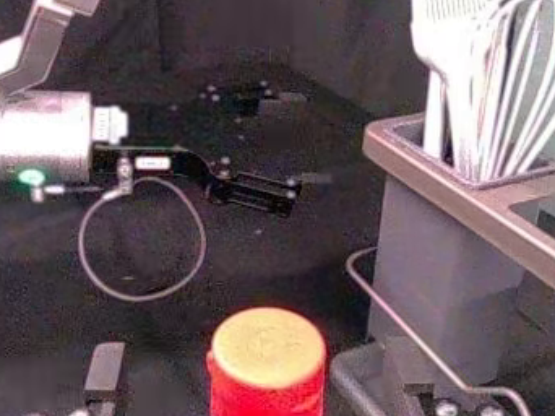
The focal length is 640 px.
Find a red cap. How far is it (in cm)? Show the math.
Position in the image: (268, 355)
Endpoints: (211, 380), (323, 380)
Apparent size = 323 - 211 = 112 px
True size ~ 2.7 cm
Depth = focal length * true size / apparent size = 640 * 2.7 / 112 = 15.4 cm
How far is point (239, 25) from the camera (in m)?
0.881
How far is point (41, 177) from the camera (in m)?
0.385
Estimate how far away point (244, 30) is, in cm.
88.5
